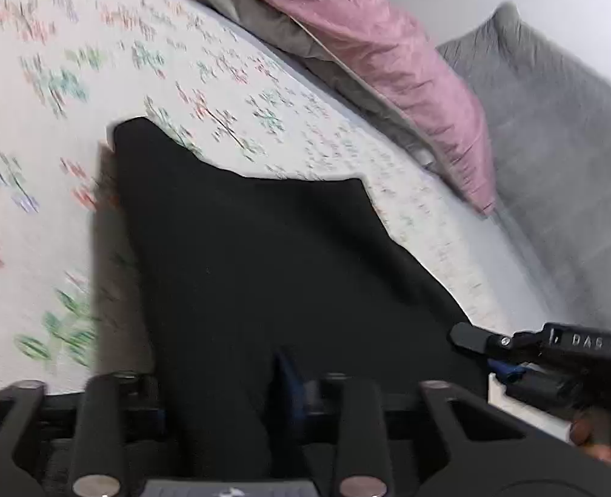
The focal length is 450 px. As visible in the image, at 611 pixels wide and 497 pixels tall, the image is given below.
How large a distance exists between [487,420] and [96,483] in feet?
0.242

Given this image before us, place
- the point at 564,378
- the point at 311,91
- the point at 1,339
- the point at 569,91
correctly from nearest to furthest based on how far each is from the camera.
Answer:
the point at 1,339 < the point at 564,378 < the point at 311,91 < the point at 569,91

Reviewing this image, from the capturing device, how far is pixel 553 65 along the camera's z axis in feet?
3.998

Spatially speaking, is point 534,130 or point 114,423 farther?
point 534,130

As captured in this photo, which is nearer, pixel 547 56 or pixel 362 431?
pixel 362 431

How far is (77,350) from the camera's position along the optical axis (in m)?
0.119

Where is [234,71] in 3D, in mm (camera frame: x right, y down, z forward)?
(-59, -154, 369)

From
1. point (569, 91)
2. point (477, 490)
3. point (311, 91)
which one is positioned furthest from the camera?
point (569, 91)

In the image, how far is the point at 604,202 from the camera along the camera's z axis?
3.325 ft

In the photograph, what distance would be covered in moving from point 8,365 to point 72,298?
0.034m

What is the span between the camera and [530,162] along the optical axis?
1167mm

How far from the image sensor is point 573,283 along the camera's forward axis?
1000 millimetres

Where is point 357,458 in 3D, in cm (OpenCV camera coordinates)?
(1.0, 3.5, 6.9)

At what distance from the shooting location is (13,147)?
14.4 centimetres

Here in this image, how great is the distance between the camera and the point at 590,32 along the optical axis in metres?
1.275

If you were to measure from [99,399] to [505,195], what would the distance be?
4.137 feet

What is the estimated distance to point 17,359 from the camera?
10.2cm

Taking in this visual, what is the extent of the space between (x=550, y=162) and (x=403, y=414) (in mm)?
1277

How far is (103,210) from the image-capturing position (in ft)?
0.535

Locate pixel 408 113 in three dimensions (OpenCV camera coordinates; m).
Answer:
(0.171, -0.218, 0.699)

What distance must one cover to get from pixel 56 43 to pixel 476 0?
78.65 inches

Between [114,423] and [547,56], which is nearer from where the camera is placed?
[114,423]

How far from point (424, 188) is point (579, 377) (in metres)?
0.485
